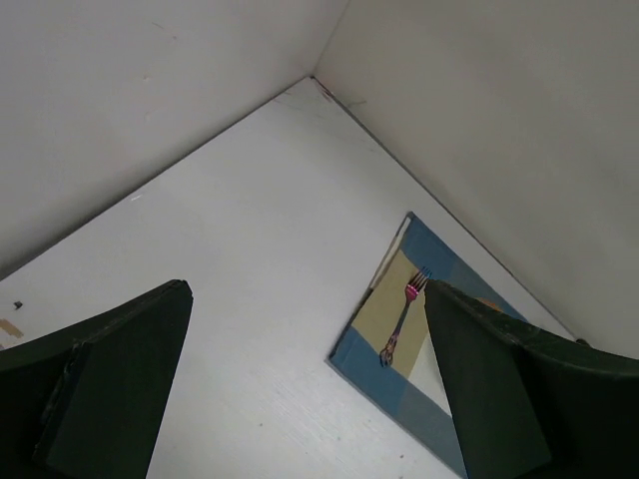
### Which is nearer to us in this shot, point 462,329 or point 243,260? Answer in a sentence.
Of point 462,329 and point 243,260, the camera is closer to point 462,329.

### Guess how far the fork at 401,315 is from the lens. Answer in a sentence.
In camera coordinates, the fork at 401,315 has a depth of 66.0 centimeters.

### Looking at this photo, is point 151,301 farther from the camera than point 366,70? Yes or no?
No.

